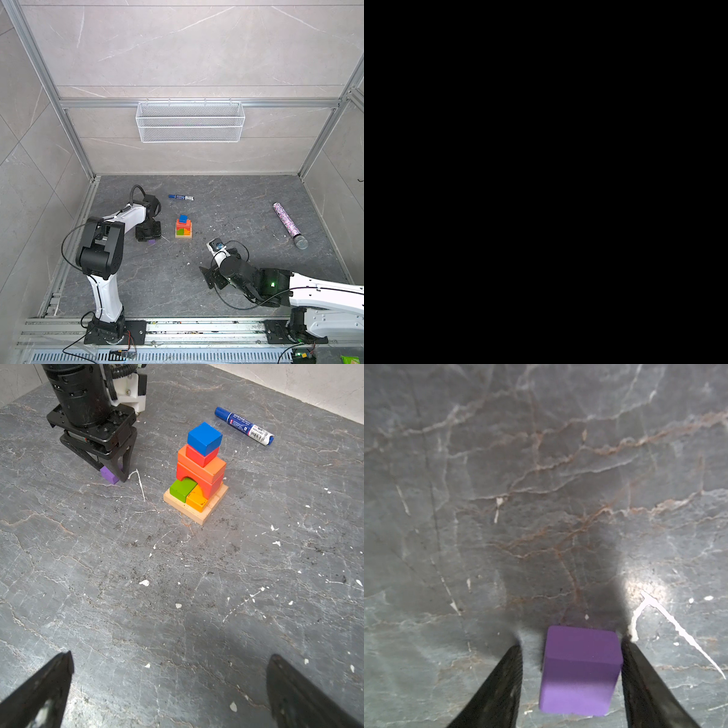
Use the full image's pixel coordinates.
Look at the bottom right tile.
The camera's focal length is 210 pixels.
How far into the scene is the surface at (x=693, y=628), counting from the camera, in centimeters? 8.7 centimeters
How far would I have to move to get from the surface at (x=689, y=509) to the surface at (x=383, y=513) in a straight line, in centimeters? 10.3 centimeters
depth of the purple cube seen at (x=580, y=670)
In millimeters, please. 81 millimeters
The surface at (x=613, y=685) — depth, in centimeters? 8.2 centimeters
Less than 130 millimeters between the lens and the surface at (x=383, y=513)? Yes
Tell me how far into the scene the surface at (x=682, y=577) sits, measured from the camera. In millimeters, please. 78 millimeters
